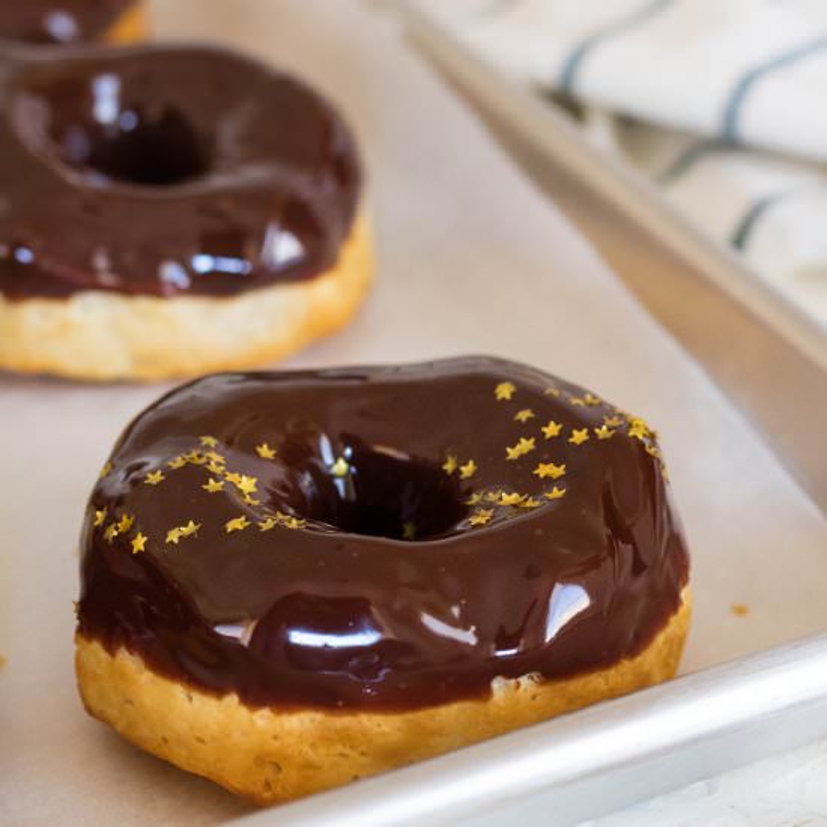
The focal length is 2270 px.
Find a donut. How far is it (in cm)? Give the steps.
Position in the image: (373, 569)
Edge pixels: (80, 614), (675, 524)
Span in pixels = sqrt((675 - 80)**2 + (614 - 524)**2) = 602 px
Real span ~ 8.7 cm
Distance from the camera = focal length * real span / span in pixels = 2270 * 8.7 / 602 = 32.8 cm
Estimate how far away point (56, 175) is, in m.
0.439
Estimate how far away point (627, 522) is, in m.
0.336
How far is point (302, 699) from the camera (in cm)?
31.8
